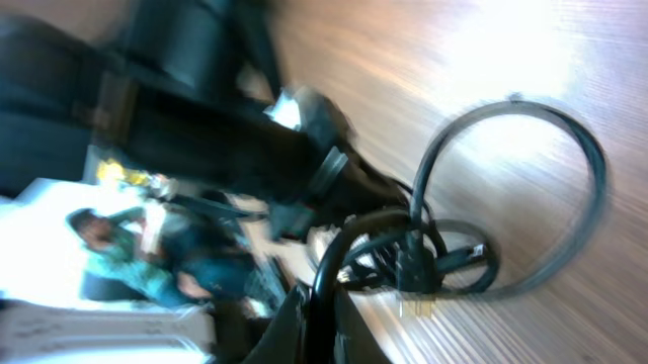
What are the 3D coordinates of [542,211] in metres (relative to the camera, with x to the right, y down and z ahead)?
(0.182, 0.025, 0.267)

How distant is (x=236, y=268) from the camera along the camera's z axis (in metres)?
2.098

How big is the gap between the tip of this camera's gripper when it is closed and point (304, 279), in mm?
449

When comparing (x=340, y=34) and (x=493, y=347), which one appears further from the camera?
(x=340, y=34)

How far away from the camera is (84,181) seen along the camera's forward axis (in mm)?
162

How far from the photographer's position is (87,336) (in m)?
0.309

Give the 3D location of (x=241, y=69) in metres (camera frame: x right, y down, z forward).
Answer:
(-0.041, -0.059, 0.171)

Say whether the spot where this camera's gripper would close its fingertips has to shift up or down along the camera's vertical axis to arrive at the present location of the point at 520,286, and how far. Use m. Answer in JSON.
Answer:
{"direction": "down", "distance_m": 0.054}

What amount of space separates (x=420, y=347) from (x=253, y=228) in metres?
0.446

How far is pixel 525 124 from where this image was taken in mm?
287

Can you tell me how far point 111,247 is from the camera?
2216 millimetres

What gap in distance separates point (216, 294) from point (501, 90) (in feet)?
7.399

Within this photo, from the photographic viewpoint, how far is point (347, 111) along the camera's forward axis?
49.4 centimetres

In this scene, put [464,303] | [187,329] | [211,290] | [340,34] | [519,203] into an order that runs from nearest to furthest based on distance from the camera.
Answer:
[519,203], [464,303], [187,329], [340,34], [211,290]

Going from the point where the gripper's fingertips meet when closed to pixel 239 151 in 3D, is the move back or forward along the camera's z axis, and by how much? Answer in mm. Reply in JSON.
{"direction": "forward", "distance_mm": 100}

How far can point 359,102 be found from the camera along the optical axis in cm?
47.4

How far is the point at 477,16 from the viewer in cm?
34.0

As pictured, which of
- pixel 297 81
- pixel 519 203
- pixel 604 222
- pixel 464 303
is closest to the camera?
pixel 604 222

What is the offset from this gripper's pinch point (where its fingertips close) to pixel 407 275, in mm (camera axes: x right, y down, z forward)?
(55, 25, 111)

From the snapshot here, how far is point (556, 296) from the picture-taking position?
0.827 ft

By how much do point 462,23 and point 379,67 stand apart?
12.4cm

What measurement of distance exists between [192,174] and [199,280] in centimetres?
223.6

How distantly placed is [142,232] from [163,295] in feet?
1.532

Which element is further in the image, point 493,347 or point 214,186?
point 493,347

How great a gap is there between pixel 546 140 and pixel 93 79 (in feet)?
1.053

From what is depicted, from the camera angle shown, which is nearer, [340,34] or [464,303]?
[464,303]

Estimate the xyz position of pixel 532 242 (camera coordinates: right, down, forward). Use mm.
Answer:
(176, 51, 271)
